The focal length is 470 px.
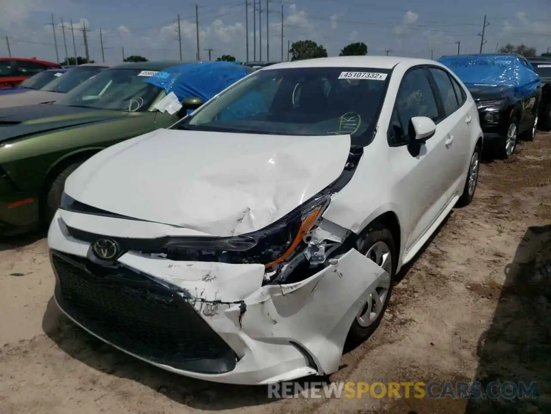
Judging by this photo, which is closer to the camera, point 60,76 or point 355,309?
point 355,309

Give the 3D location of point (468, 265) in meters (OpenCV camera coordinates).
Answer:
(1.59, 0.48, 3.83)

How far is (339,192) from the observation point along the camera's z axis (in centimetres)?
237

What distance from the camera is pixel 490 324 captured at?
2.99 m

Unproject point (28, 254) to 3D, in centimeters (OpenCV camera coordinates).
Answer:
(-210, 40, 397)

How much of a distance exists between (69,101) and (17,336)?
3.21m

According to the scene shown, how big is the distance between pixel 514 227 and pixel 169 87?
391cm

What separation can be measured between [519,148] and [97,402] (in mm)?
8282

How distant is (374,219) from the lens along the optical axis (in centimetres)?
253

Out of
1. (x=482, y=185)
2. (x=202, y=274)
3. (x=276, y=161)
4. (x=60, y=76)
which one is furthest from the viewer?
(x=60, y=76)

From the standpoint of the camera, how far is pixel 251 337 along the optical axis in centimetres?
208

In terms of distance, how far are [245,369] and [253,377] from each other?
0.06m

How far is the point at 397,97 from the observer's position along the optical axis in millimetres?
3160

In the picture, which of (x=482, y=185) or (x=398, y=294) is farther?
(x=482, y=185)

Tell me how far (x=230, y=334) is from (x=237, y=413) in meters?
0.49

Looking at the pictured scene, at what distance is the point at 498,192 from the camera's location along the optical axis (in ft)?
19.0

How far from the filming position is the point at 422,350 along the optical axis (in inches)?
108

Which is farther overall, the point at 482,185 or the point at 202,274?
the point at 482,185

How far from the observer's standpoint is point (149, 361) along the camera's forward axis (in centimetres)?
226

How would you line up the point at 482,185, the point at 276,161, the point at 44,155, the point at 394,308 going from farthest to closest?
the point at 482,185
the point at 44,155
the point at 394,308
the point at 276,161

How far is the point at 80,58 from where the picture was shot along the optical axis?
54.9m

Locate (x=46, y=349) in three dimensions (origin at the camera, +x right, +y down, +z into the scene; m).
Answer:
(-1.35, 0.84, 2.75)

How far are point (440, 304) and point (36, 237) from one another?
3517mm
